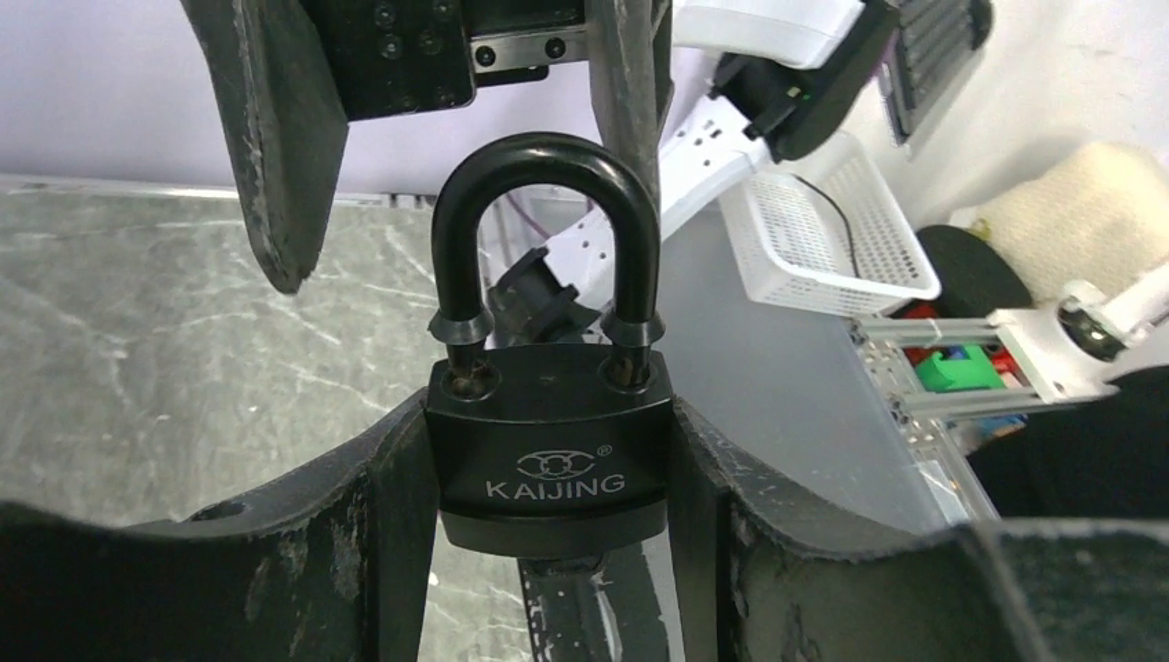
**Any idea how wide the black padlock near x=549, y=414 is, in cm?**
4.0 centimeters

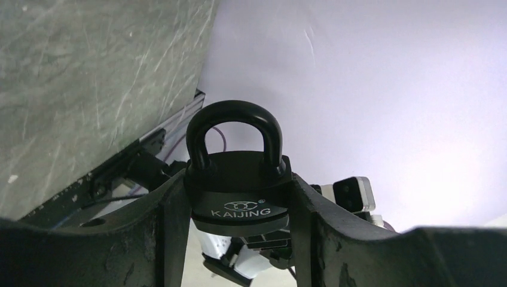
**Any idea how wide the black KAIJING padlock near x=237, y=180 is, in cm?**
5.1 centimeters

